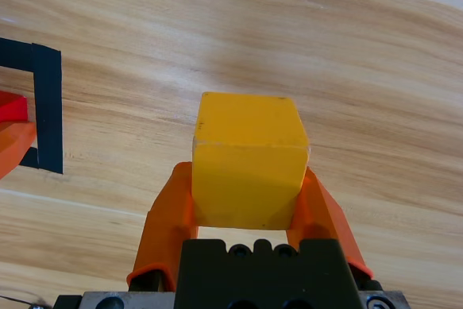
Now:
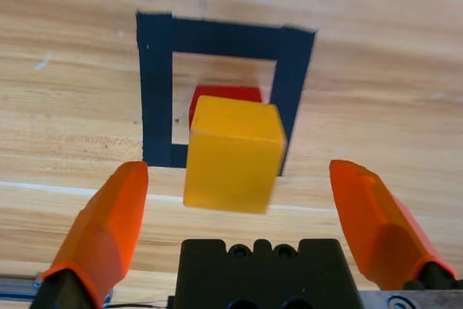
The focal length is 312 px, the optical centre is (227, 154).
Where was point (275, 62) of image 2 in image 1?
[32, 73]
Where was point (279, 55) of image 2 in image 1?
[34, 67]
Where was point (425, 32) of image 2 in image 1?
[151, 62]
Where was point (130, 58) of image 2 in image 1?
out of view
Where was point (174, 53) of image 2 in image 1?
out of view
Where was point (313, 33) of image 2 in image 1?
[59, 51]
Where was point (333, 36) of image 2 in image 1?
[76, 56]
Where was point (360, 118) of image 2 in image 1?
[117, 129]
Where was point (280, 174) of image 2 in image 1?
[61, 172]
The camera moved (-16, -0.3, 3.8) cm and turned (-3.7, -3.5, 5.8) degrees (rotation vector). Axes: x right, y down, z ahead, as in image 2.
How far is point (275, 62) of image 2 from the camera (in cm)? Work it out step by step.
In image 1: (32, 73)
Lens distortion: small
With the camera's turn undone = (32, 73) rotated by (3.7, 3.5, -5.8) degrees = (47, 73)
Parallax in x = 47 − 275 = -228 px
Pixels from centre = 47 − 227 = -180 px
Depth = (focal length × move right − pixels from centre × move ahead) / parallax = (312 × (-16) − (-180) × 3.8) / (-228) = (-4992 − (-684)) / (-228) = -4308 / (-228) = 18.9 cm
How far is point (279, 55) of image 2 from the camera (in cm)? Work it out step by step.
In image 1: (34, 67)
Lens distortion: small
With the camera's turn undone = (34, 67) rotated by (3.7, 3.5, -5.8) degrees = (48, 67)
Parallax in x = 48 − 279 = -231 px
Pixels from centre = 48 − 227 = -179 px
Depth = (focal length × move right − pixels from centre × move ahead) / parallax = (312 × (-16) − (-179) × 3.8) / (-231) = (-4992 − (-680.2)) / (-231) = -4311.8 / (-231) = 18.7 cm
